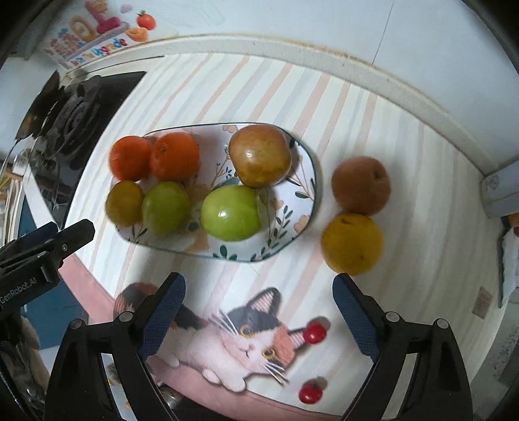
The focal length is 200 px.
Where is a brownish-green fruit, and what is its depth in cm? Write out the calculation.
Location: (259, 156)
Endpoints: (233, 165), (288, 145)
Apparent span = sqrt((288 - 233)^2 + (165 - 145)^2) = 59 px
Real span ≈ 5.4 cm
Depth = focal length * real span / apparent span = 200 * 5.4 / 59 = 18.3 cm
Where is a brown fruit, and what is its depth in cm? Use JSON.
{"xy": [361, 186], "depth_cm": 16.2}
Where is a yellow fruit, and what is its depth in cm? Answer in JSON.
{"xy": [352, 243], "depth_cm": 15.5}
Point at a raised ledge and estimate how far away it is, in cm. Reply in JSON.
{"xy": [324, 55], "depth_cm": 21.1}
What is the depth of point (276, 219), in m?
0.21
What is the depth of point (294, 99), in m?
0.24
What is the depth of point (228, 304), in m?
0.22
